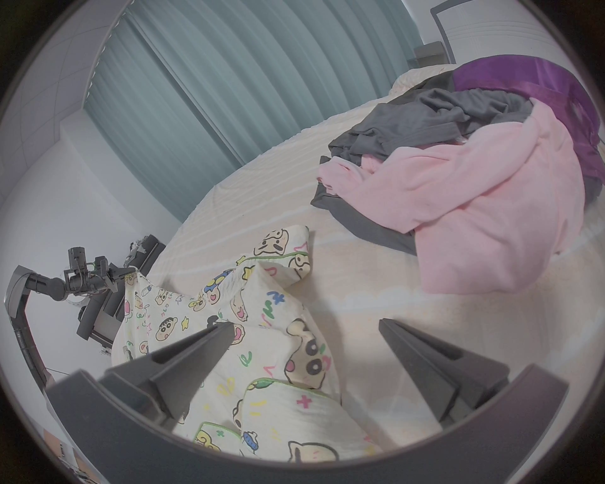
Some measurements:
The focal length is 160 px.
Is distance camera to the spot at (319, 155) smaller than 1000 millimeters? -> Yes.
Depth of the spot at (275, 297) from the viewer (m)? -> That's 0.112 meters.
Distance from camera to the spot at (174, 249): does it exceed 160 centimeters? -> No.
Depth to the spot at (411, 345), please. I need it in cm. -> About 5.6 centimeters.
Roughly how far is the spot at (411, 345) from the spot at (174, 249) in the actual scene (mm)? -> About 866 millimeters, straight-line.
